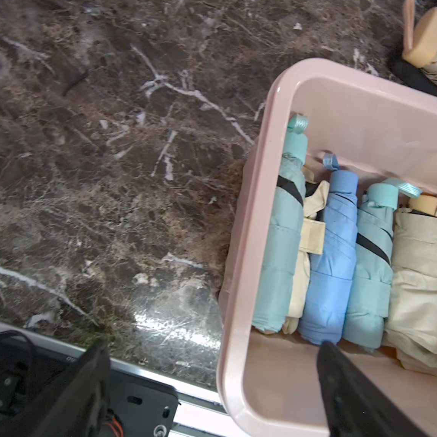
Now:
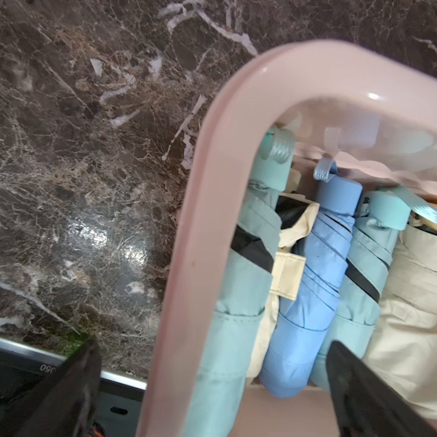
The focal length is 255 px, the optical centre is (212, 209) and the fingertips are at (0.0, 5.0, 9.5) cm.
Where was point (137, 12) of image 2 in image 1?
[127, 90]
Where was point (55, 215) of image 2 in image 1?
[78, 225]
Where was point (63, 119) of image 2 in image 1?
[84, 158]
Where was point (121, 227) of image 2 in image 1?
[126, 229]
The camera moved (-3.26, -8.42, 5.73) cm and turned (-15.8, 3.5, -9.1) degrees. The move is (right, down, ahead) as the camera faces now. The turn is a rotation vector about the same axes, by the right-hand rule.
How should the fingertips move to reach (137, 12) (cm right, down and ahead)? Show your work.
Match in image 1: (127, 90)
Lens distortion: small
Without the rotation = (127, 90) rotated by (15.8, -3.5, 9.1) degrees = (121, -33)
Parallax in y = -33 - 12 = -45 px
Pixels from centre = -33 - 209 = -242 px
Depth = (focal length * move down - pixels from centre * move ahead) / parallax = (255 * (-8.42) - (-242) * 5.73) / (-45) = (-2147.1 - (-1386.66)) / (-45) = -760.44 / (-45) = 16.9 cm
Right of the camera ≈ -4.9 cm
Down from the camera ≈ -12.3 cm
From the fingertips = (right, down, depth) - fingertips = (-4.9, -12.3, 16.9) - (0.0, 5.0, 9.5) = (-4.9, -17.3, 7.4) cm
Between the fingers? no
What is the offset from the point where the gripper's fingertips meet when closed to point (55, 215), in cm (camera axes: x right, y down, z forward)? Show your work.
Match in image 1: (78, 225)
Lens distortion: small
Without the rotation = (78, 225) rotated by (15.8, -3.5, 9.1) degrees = (57, 129)
Parallax in y = 129 - 215 = -86 px
Pixels from centre = 129 - 209 = -80 px
Depth = (focal length * move down - pixels from centre * move ahead) / parallax = (255 * (-8.42) - (-80) * 5.73) / (-86) = (-2147.1 - (-458.4)) / (-86) = -1688.7 / (-86) = 19.6 cm
Right of the camera = (x - centre x) * depth / focal length = (55 - 212) * 19.6 / 255 = -12.1 cm
Down from the camera = (y - centre y) * depth / focal length = (215 - 209) * 19.6 / 255 = 0.5 cm
From the fingertips = (right, down, depth) - fingertips = (-12.1, 0.5, 19.6) - (0.0, 5.0, 9.5) = (-12.1, -4.5, 10.1) cm
Between the fingers? no
